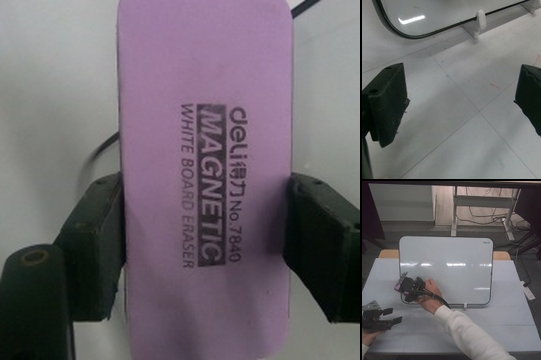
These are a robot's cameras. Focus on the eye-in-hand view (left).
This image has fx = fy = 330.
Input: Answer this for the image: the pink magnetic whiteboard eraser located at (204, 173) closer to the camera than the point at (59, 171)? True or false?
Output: true
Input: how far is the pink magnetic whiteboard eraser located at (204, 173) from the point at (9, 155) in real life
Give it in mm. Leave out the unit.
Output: 140
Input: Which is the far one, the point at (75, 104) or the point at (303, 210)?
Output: point at (75, 104)
